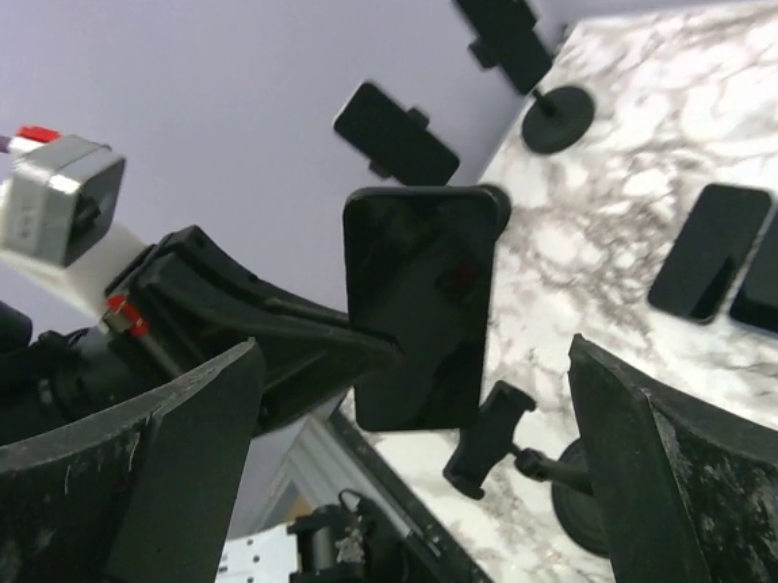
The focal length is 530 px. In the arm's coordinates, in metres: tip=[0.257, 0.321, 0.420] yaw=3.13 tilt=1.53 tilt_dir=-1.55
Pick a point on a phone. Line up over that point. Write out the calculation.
Phone: at (413, 303)
Spot straight below the gripper: (754, 555)
Offset right in the picture ~ -0.058 m
Offset up in the picture ~ 0.077 m
Picture right, in the arm's axes = (cos(yaw), sin(yaw)) = (cos(3.13), sin(3.13)) = (-1.000, 0.012)
Picture up, in the arm's axes = (-sin(yaw), cos(yaw)) = (-0.012, -1.000)
Move = offset right * picture right + offset up * picture up = -0.058 * (-1.000, 0.012) + 0.077 * (-0.012, -1.000) = (0.057, -0.078) m
Goal = tip + move = (0.257, 0.321) + (0.057, -0.078) = (0.314, 0.243) m
Length of the move = sqrt(0.057**2 + (-0.078)**2) = 0.097 m
Already lined up (within 0.02 m)? 0.097 >= 0.02, so no
